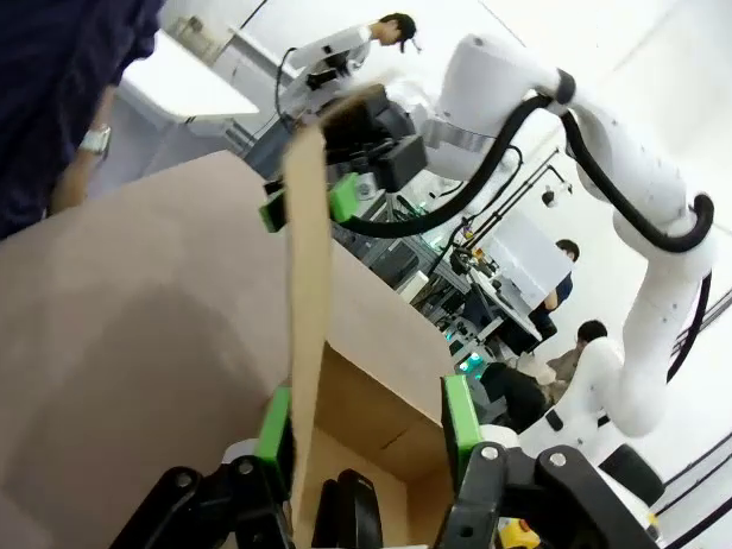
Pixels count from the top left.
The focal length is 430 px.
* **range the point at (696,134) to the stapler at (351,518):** 452.0 cm
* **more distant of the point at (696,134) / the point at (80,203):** the point at (696,134)
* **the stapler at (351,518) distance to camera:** 27.7 cm
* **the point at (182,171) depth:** 56.9 cm
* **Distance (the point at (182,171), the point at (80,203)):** 21.1 cm
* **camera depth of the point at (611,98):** 320.5 cm
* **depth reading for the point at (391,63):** 348.8 cm
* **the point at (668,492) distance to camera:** 179.4 cm
